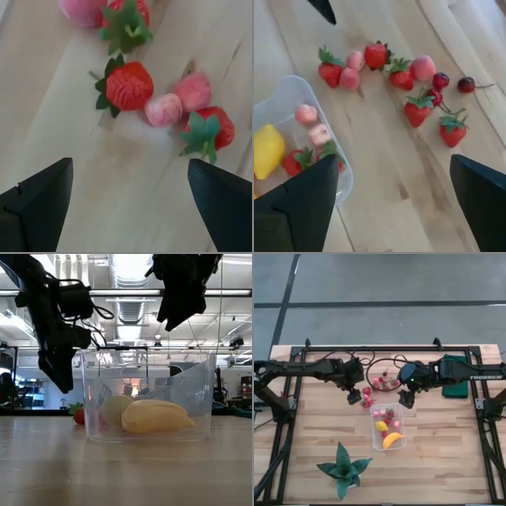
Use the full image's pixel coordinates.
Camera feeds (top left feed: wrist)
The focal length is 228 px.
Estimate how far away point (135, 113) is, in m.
0.171
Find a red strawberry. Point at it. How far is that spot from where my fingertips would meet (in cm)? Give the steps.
Where the fingertips would meet: pixel (132, 168), depth: about 11.0 cm
Red strawberry: pixel (127, 85), depth: about 14.3 cm
Ahead = object depth - fingertip depth = 14.3 - 11.0 = 3.3 cm
Right of the fingertips: about 0.0 cm
Down from the fingertips: about -4.6 cm
Straight-line distance = sqrt(ahead^2 + right^2 + down^2) = sqrt(3.3^2 + 0.0^2 + (-4.6)^2) = 5.7 cm
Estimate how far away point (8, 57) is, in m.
0.164
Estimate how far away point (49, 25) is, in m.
0.165
